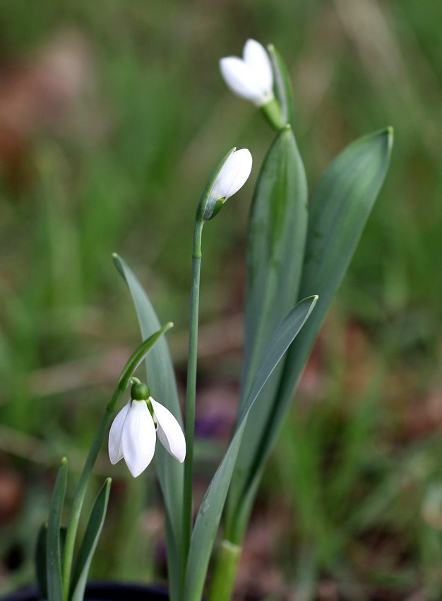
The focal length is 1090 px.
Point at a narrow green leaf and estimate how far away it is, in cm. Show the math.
Position in the image: (322, 275)
Edges: (231, 538), (373, 133)
Size in the image = sqrt((373 - 231)^2 + (538 - 133)^2) = 429 px
True size ≈ 13.5 cm
Distance = focal length * true size / size in the image = 1090 * 13.5 / 429 = 34.3 cm
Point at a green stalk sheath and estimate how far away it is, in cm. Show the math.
Position in the image: (190, 381)
Edges: (185, 568), (199, 214)
Size in the image = sqrt((199 - 185)^2 + (568 - 214)^2) = 354 px
True size ≈ 9.9 cm
Distance = focal length * true size / size in the image = 1090 * 9.9 / 354 = 30.5 cm
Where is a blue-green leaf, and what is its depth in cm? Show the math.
Position in the image: (268, 286)
Edges: (234, 517), (288, 127)
Size in the image = sqrt((288 - 234)^2 + (517 - 127)^2) = 394 px
True size ≈ 12.5 cm
Distance = focal length * true size / size in the image = 1090 * 12.5 / 394 = 34.6 cm
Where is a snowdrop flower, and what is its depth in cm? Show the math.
Position in the image: (144, 431)
Edges: (133, 476), (148, 388)
Size in the image = sqrt((148 - 133)^2 + (476 - 388)^2) = 89 px
True size ≈ 2.3 cm
Distance = focal length * true size / size in the image = 1090 * 2.3 / 89 = 28.2 cm
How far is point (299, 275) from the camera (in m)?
0.346
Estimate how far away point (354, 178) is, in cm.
33.9
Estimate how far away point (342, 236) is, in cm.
33.9
